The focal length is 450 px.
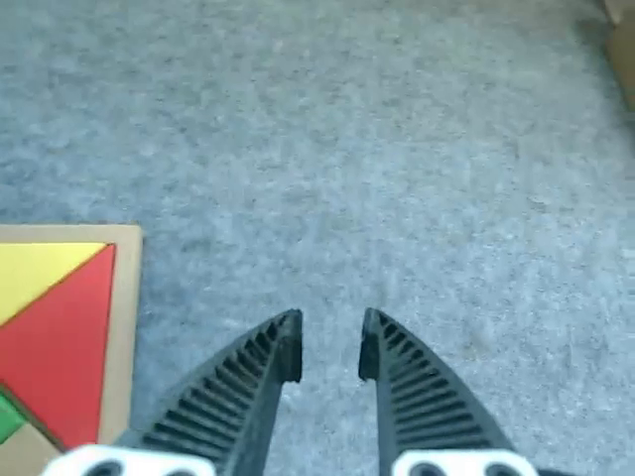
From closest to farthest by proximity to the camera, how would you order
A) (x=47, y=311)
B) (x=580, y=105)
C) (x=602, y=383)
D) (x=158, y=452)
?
(x=158, y=452) < (x=47, y=311) < (x=602, y=383) < (x=580, y=105)

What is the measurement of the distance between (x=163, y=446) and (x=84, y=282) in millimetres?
144

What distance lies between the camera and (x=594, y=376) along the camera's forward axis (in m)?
0.246

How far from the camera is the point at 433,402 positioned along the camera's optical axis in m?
0.090

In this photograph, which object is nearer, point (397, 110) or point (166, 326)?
point (166, 326)

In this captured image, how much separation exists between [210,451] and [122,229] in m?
0.163

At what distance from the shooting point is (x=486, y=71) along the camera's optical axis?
33.7 cm

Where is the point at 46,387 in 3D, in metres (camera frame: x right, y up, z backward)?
(-0.106, -0.062, -0.180)

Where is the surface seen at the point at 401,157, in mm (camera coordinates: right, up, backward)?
(56, 48, -284)

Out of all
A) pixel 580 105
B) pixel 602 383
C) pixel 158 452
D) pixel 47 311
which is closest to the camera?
pixel 158 452

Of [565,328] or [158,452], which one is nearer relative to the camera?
[158,452]

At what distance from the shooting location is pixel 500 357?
0.782ft

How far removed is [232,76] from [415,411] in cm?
24.5

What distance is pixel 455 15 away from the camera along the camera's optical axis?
35.9 cm

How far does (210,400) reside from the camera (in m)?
0.091

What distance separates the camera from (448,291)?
9.80 inches

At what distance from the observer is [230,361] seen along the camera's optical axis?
0.103 meters

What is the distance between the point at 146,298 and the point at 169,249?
27 millimetres

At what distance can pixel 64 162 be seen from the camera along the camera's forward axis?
0.233 metres

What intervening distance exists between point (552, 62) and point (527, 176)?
123 mm

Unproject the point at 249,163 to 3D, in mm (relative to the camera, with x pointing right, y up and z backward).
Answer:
(-36, 40, -258)

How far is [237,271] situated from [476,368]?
13.2 centimetres
